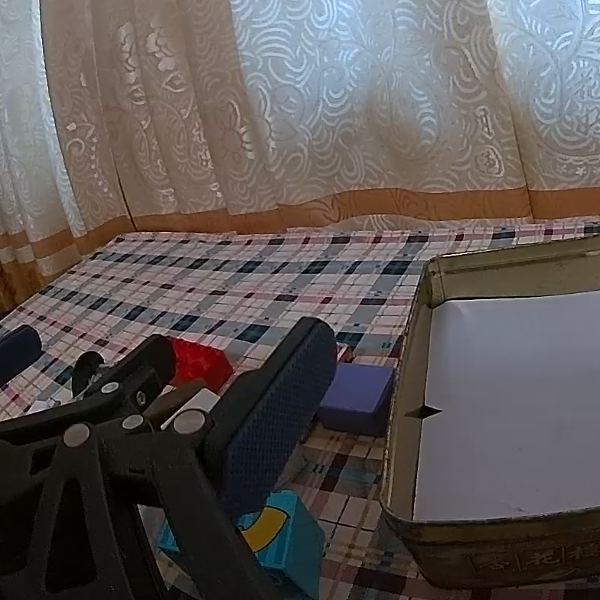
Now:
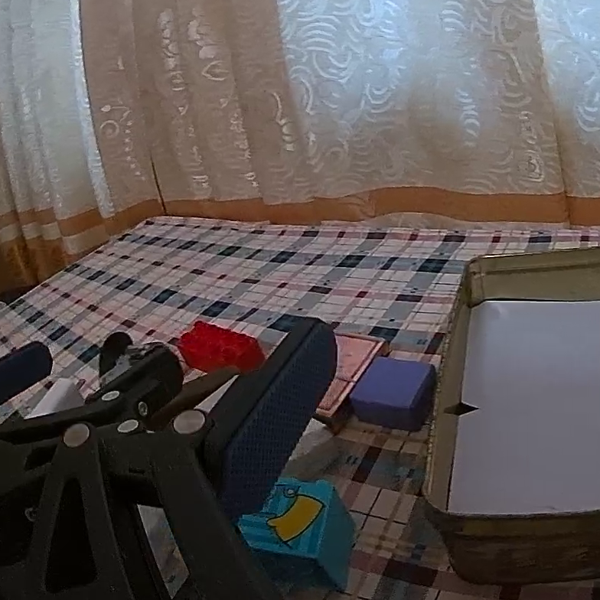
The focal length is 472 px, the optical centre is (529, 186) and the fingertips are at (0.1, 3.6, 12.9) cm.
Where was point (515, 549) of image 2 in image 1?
[482, 553]
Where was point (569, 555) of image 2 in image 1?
[539, 557]
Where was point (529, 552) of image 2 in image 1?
[497, 556]
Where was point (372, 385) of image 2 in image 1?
[337, 392]
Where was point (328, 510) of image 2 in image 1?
[293, 521]
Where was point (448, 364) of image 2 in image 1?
[407, 367]
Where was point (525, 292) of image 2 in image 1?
[487, 290]
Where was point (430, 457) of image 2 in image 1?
[387, 463]
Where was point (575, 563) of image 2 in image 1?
[544, 566]
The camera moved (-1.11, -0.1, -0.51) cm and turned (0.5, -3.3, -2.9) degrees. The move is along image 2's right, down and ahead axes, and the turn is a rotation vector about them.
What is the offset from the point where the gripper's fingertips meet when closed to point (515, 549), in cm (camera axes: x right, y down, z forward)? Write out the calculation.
Same point in image 1: (482, 553)
Lens distortion: too large to triangulate
Depth ≈ 12.5 cm
Right of the camera ≈ -0.5 cm
Down from the camera ≈ 12.3 cm
Offset = (right, down, depth) − fingertips = (-0.5, 12.3, 12.5) − (0.1, 3.6, 12.9) = (-0.6, 8.7, -0.4) cm
Between the fingers? no
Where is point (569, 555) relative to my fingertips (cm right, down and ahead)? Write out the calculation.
Same point in image 1: (539, 557)
Lens distortion: too large to triangulate
Depth ≈ 12.7 cm
Right of the camera ≈ 1.4 cm
Down from the camera ≈ 12.9 cm
Offset = (right, down, depth) − fingertips = (1.4, 12.9, 12.7) − (0.1, 3.6, 12.9) = (1.3, 9.3, -0.2) cm
Between the fingers? no
